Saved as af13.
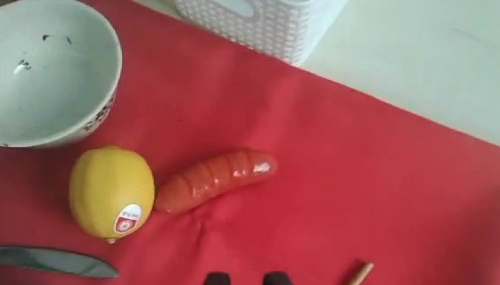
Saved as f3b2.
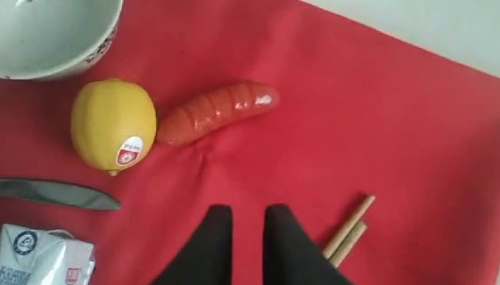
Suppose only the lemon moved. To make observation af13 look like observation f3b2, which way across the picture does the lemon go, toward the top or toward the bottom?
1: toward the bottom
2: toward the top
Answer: 2
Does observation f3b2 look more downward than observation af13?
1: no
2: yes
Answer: 2
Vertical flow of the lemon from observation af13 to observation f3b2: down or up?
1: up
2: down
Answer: 1
